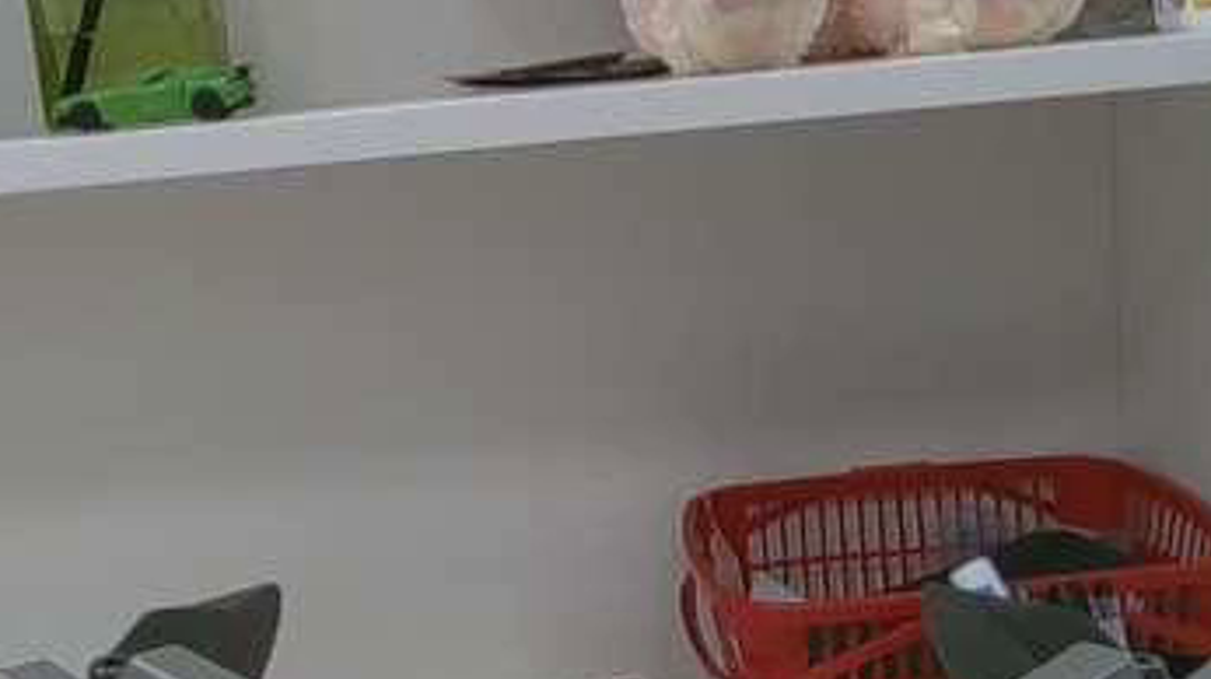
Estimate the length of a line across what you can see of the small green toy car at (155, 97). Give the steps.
Actual size ≈ 7.9 cm
Opposite edges: (56, 106), (255, 89)
Size in pixels = √((255 − 56)² + (106 − 89)²) = 200 px
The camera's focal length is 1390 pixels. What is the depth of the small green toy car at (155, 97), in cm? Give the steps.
Depth = focal length × actual size / size in pixels = 1390 × 7.9 / 200 = 54.9 cm
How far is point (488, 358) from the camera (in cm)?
75.0
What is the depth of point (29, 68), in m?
0.723
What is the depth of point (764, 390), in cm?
75.6
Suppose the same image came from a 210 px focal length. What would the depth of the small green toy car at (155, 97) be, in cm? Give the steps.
Depth = focal length × actual size / size in pixels = 210 × 7.9 / 200 = 8.3 cm
